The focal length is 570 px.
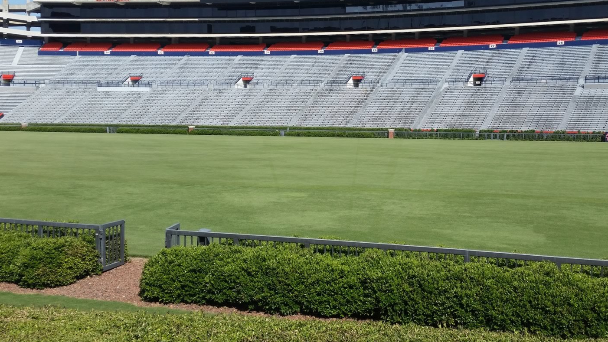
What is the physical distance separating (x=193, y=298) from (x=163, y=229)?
16.3 ft

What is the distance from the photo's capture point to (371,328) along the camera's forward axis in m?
6.77

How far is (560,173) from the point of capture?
22365mm

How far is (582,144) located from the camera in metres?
39.5

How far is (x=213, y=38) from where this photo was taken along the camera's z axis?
78.7 metres

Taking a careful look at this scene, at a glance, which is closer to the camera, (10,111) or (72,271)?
(72,271)

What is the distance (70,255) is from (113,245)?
933 mm

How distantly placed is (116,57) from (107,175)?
60.0m

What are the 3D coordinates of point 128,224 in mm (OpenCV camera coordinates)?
(-4056, 1240, 13364)

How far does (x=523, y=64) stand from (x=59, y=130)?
47656 mm

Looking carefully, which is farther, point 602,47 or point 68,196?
point 602,47

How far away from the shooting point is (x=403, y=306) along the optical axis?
24.1ft

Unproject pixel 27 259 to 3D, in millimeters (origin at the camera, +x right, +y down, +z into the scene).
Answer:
(-4265, 1369, 9011)

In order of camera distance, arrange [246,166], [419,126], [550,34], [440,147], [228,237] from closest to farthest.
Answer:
[228,237], [246,166], [440,147], [419,126], [550,34]

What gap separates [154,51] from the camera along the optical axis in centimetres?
7756

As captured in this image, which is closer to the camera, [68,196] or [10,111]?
[68,196]

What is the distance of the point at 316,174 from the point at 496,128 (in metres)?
32.8

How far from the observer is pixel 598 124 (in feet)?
154

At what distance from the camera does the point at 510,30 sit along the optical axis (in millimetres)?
66174

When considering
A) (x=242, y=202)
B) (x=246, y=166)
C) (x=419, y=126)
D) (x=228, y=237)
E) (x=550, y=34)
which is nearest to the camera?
(x=228, y=237)

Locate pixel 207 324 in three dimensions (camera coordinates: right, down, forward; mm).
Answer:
(-1147, 1840, 6909)

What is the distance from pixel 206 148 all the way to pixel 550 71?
39.4 metres

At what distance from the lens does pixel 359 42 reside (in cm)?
7326
